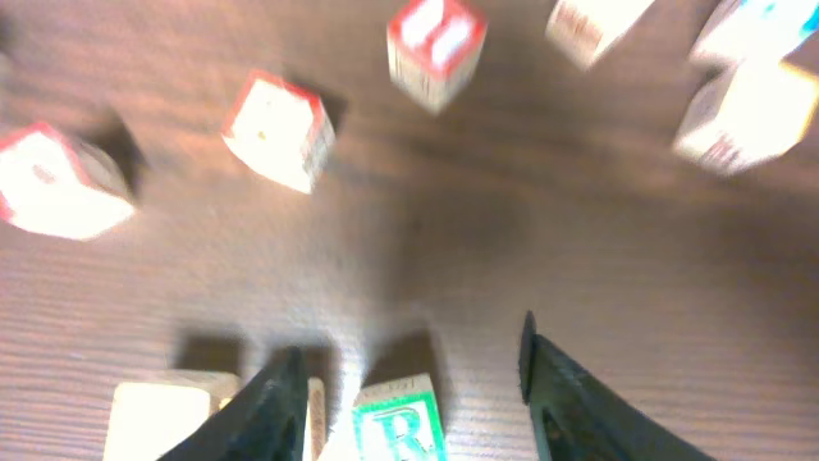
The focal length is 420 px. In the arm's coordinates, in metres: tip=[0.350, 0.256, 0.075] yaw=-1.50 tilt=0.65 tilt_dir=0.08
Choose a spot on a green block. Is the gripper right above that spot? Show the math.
Green block: pixel (397, 418)
Where the gripper would land: (407, 354)
Gap right in the image: about -0.003 m
Gap up in the image: about -0.019 m
Image right, in the arm's axes = (cos(yaw), sin(yaw)) = (cos(-1.50), sin(-1.50)) = (0.071, -0.997)
Image up, in the arm's axes = (-sin(yaw), cos(yaw)) = (0.997, 0.071)
Move = gap right * image right + gap up * image up = -0.003 * (0.071, -0.997) + (-0.019) * (0.997, 0.071) = (-0.019, 0.002) m
Target = tip + move = (0.350, 0.256) + (-0.019, 0.002) = (0.331, 0.258) m
Distance to move = sqrt((-0.019)^2 + 0.002^2) = 0.019 m
Lined up (within 0.02 m)? 0.019 < 0.02, so yes
